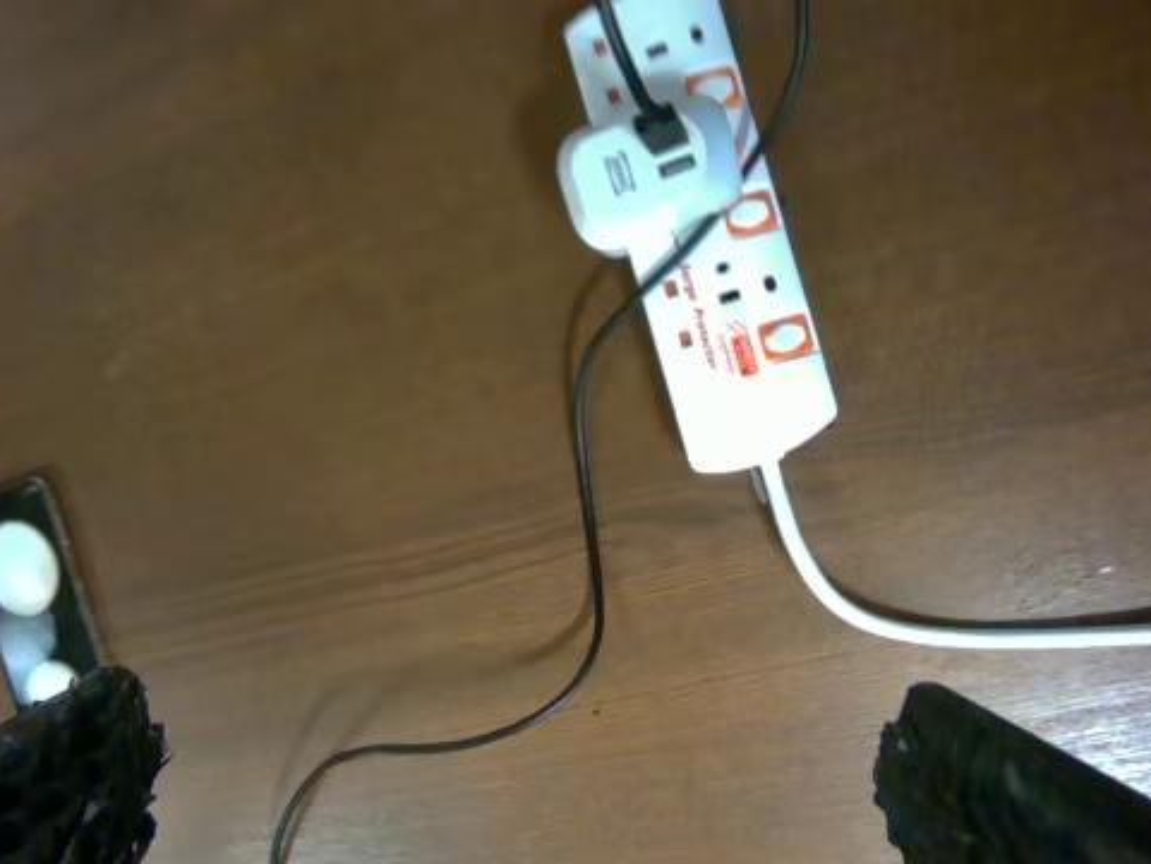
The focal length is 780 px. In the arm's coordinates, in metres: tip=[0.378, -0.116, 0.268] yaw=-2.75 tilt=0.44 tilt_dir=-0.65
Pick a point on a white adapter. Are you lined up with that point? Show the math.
White adapter: at (639, 193)
Spot straight below the gripper: (666, 474)
Offset right in the picture ≈ -0.009 m
Offset up in the picture ≈ 0.116 m
Picture right, in the arm's axes = (cos(yaw), sin(yaw)) = (cos(-2.75), sin(-2.75)) = (-0.924, -0.382)
Picture up, in the arm's axes = (-sin(yaw), cos(yaw)) = (0.382, -0.924)
Move = offset right · picture right + offset up · picture up = -0.009 · (-0.924, -0.382) + 0.116 · (0.382, -0.924) = (0.053, -0.104) m
Target = tip + move = (0.378, -0.116) + (0.053, -0.104) = (0.431, -0.220) m
Distance to move = √(0.053² + (-0.104)²) = 0.117 m
Lined up (within 0.02 m)? 0.117 ≥ 0.02, so no
